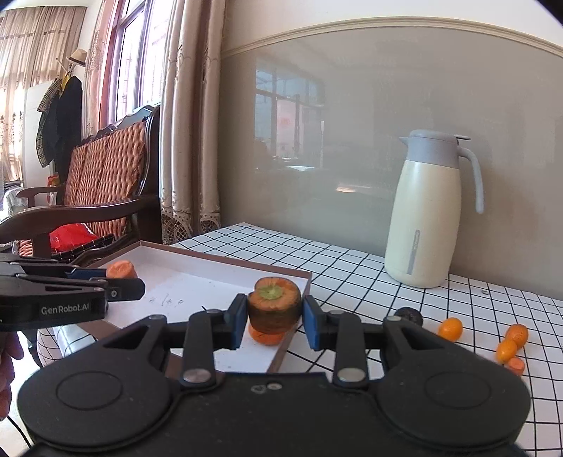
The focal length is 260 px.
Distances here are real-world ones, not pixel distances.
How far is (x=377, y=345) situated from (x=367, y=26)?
670mm

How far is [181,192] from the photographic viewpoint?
2.378ft

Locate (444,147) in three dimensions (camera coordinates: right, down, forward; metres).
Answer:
(0.275, -0.148, 0.343)

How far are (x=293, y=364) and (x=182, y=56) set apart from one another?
2.643 ft

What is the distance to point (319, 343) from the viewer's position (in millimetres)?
95

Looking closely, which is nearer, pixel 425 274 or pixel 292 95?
pixel 425 274

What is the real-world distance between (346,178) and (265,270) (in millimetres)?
320

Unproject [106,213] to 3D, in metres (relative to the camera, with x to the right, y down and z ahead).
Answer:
(-0.507, -0.076, 0.673)

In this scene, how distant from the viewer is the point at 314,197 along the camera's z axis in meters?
0.642

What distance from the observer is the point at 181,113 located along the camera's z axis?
0.657 metres

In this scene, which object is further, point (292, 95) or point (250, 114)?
point (250, 114)

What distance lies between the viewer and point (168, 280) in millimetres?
414

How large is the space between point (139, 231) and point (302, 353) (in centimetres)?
74.5

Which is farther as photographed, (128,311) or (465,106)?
(465,106)

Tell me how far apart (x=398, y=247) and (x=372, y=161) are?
216 mm

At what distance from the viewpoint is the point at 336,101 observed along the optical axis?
0.545 metres

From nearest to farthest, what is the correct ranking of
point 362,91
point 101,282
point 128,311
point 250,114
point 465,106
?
point 101,282 → point 128,311 → point 465,106 → point 362,91 → point 250,114

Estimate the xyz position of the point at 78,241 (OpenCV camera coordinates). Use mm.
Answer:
(-814, 11, 866)

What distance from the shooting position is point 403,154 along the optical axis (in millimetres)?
491

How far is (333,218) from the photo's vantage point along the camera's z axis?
2.051ft

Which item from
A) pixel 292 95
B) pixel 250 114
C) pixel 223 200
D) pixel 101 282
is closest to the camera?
pixel 101 282

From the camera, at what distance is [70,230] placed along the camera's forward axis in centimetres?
86.4

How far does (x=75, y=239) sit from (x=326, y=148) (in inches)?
39.80
